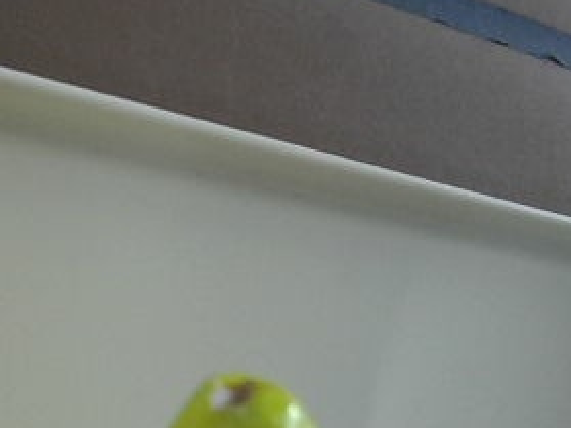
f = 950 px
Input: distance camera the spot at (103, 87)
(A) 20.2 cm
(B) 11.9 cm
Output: (A)
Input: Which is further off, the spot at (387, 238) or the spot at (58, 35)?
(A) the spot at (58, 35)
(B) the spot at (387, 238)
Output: (B)
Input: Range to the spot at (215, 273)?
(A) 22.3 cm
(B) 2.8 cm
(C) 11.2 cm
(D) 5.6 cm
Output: (A)
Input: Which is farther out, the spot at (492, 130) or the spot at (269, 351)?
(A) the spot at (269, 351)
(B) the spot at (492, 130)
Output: (B)
